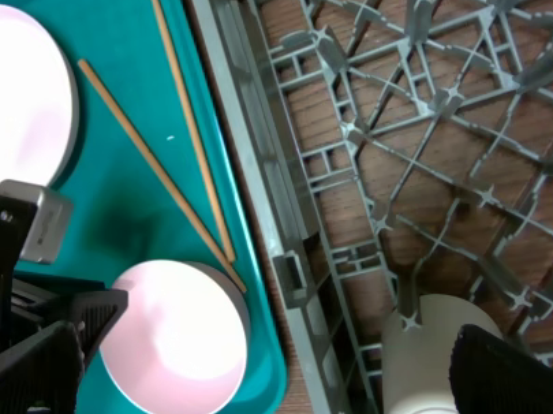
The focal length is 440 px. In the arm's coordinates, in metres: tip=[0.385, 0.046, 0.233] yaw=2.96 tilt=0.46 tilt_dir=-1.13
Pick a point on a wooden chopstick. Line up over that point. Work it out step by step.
Wooden chopstick: pixel (96, 82)
Where the gripper would land: (354, 216)
Gap right in the picture ≈ -0.217 m
Gap up in the picture ≈ 0.103 m
Picture right, in the arm's axes = (cos(yaw), sin(yaw)) = (cos(2.96), sin(2.96)) = (-0.984, 0.181)
Picture up, in the arm's axes = (-sin(yaw), cos(yaw)) = (-0.181, -0.984)
Move = gap right × picture right + gap up × picture up = -0.217 × (-0.984, 0.181) + 0.103 × (-0.181, -0.984) = (0.195, -0.141) m
Target = tip + move = (0.385, 0.046) + (0.195, -0.141) = (0.580, -0.095) m
Distance to move = √(0.195² + (-0.141)²) = 0.241 m
Already lined up (within 0.02 m)? 0.241 ≥ 0.02, so no
